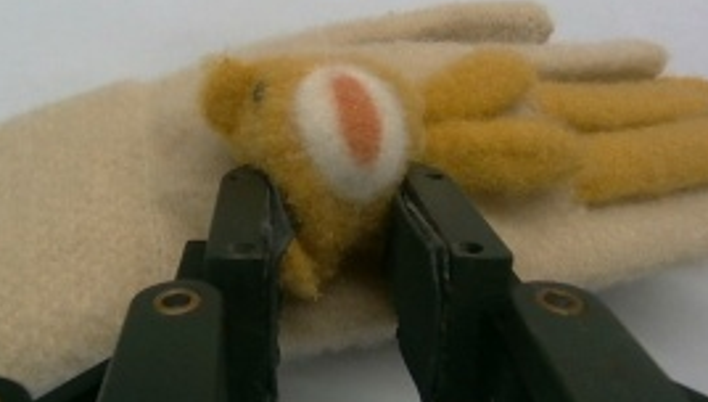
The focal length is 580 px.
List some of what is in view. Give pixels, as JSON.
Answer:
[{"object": "glove", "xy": [67, 218]}]

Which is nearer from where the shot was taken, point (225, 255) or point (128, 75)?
point (225, 255)

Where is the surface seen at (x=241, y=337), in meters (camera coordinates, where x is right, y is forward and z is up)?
(-0.015, 0.074, -0.018)

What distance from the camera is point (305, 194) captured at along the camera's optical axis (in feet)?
0.310

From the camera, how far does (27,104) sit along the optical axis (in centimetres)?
16.5

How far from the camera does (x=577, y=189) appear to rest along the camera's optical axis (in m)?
0.115

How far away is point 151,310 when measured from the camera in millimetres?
67

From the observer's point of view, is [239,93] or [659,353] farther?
[659,353]

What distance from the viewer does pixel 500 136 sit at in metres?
0.109

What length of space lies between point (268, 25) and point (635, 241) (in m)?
0.134

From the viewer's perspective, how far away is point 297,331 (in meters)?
0.099

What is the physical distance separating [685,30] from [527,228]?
5.89 inches

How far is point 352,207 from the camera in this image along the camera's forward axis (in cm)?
9.6

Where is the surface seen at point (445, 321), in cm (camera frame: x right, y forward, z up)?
(1.1, 7.6, -1.5)

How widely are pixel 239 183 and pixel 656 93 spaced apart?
103 millimetres

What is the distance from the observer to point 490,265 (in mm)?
75

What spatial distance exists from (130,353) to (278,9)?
16.2 cm
